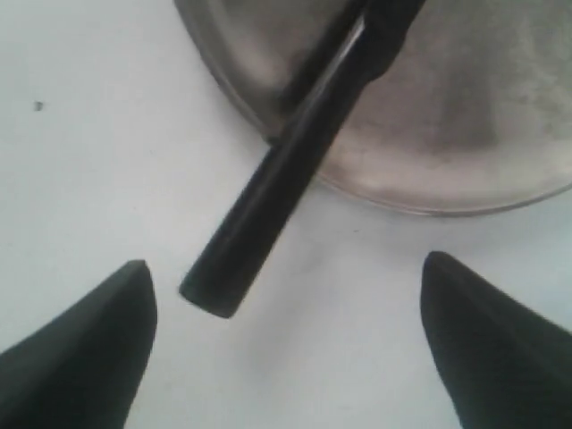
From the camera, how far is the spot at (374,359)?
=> 0.224 m
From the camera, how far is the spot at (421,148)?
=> 0.204 m
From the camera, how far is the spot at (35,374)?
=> 0.069 m
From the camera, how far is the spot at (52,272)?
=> 0.180 m
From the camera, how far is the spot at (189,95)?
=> 0.180 m
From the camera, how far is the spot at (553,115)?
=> 0.214 m
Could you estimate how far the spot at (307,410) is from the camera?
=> 0.220 m
